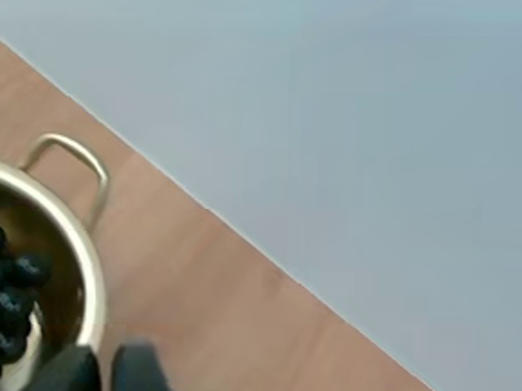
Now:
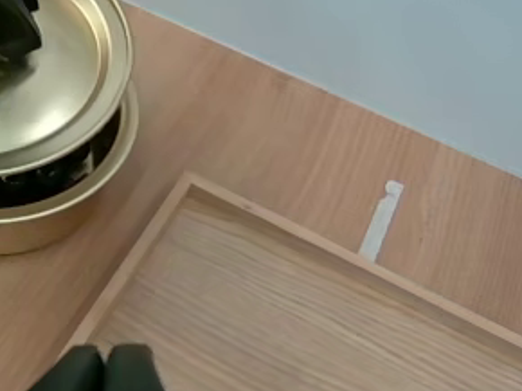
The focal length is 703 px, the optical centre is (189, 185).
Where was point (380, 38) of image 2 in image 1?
[394, 273]
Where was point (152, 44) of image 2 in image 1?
[140, 202]
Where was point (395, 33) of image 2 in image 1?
[412, 273]
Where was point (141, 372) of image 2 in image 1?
on the gripper
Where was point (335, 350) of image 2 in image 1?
out of view
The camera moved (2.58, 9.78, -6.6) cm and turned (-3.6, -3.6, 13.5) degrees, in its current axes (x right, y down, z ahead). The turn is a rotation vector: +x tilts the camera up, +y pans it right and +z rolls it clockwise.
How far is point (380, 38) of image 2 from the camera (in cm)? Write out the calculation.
Match in image 1: (394, 273)
Lens distortion: small
Corrected for the turn = (394, 273) rotated by (3.6, 3.6, -13.5) degrees = (452, 174)
Parallax in y = 174 - 38 = 136 px
Pixels from centre = 174 - 185 = -11 px
Depth = (focal length · move down - pixels from centre · move ahead) / parallax = (703 · 9.78 - (-11) · (-6.6)) / 136 = (6875.34 - 72.6) / 136 = 6802.74 / 136 = 50.0 cm
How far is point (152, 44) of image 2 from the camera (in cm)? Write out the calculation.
Match in image 1: (140, 202)
Lens distortion: small
Corrected for the turn = (140, 202) rotated by (3.6, 3.6, -13.5) degrees = (184, 164)
Parallax in y = 164 - 44 = 120 px
Pixels from centre = 164 - 185 = -21 px
Depth = (focal length · move down - pixels from centre · move ahead) / parallax = (703 · 9.78 - (-21) · (-6.6)) / 120 = (6875.34 - 138.6) / 120 = 6736.74 / 120 = 56.1 cm
